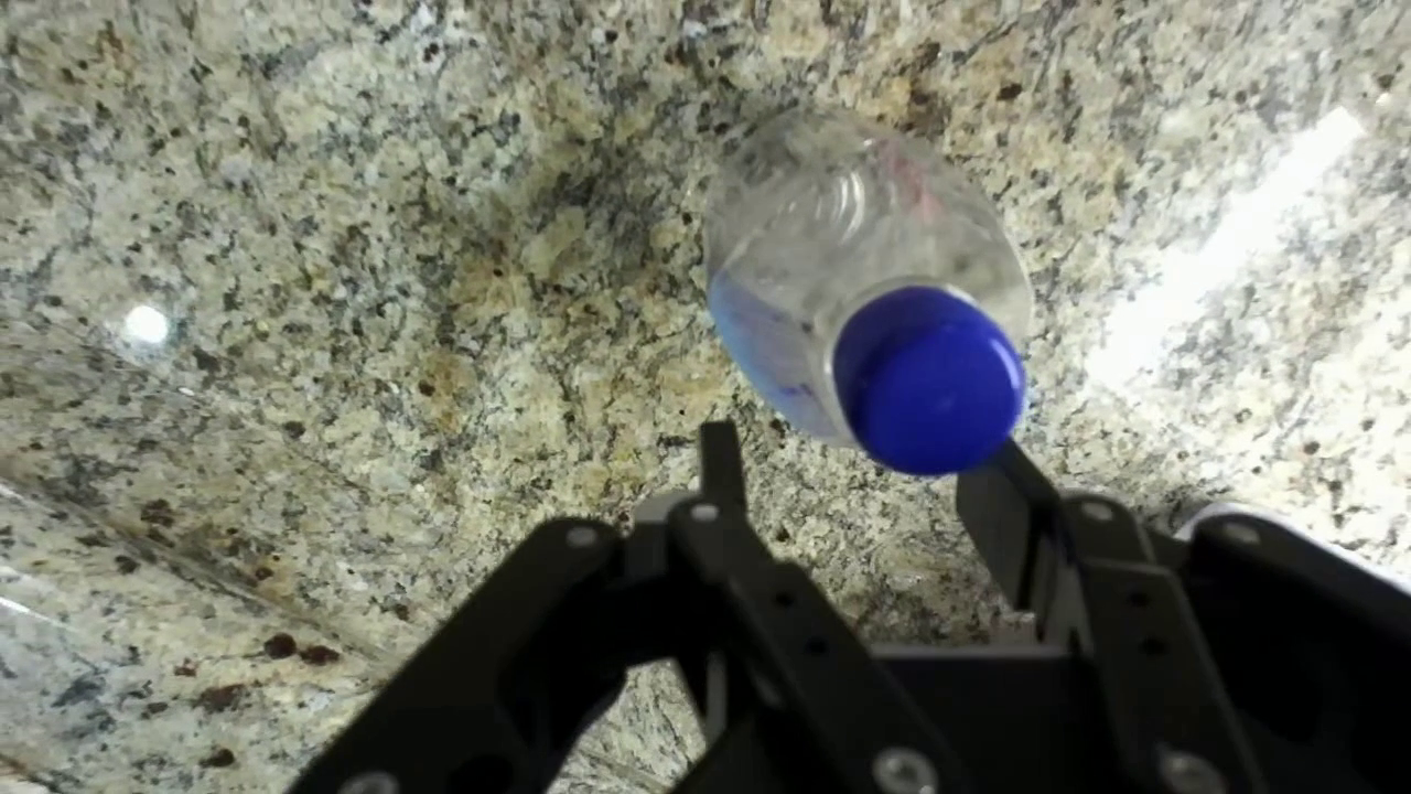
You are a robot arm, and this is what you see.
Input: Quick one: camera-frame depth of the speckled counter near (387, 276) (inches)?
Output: 12.0
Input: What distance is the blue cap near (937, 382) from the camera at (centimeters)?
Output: 13.1
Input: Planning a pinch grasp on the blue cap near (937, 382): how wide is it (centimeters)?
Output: 2.9
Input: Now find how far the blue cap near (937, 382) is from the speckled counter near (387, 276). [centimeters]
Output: 23.9
